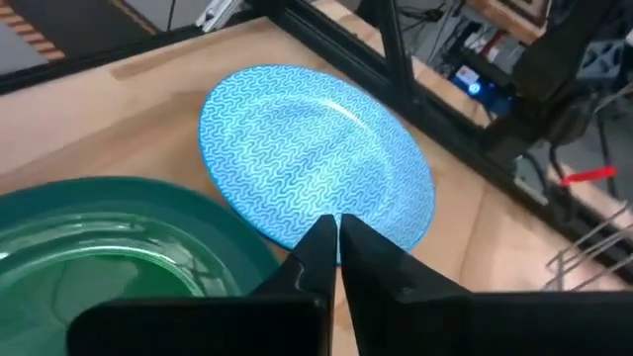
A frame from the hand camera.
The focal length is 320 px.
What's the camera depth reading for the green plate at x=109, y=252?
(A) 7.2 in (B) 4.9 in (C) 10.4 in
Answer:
A
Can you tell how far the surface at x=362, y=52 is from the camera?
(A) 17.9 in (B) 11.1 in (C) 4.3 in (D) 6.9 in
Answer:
A
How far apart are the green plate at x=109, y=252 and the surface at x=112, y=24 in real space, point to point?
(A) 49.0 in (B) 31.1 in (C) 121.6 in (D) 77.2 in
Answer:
D
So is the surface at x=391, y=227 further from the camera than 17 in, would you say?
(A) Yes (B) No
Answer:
B
